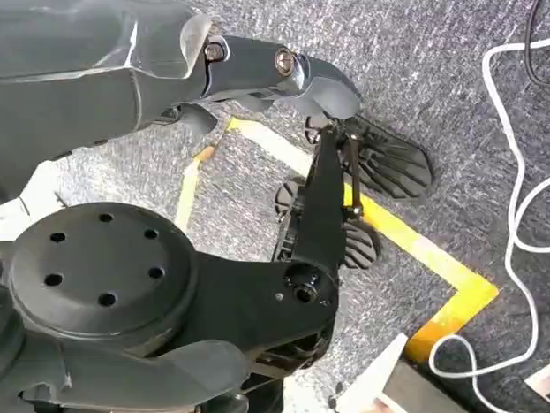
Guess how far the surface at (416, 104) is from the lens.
61.2 centimetres

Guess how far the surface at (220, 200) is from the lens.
98.0 centimetres

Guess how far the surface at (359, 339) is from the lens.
87.2 centimetres

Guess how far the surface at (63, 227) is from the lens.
24.3 centimetres

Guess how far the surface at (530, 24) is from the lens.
49.4 centimetres

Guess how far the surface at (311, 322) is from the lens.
31.9 centimetres

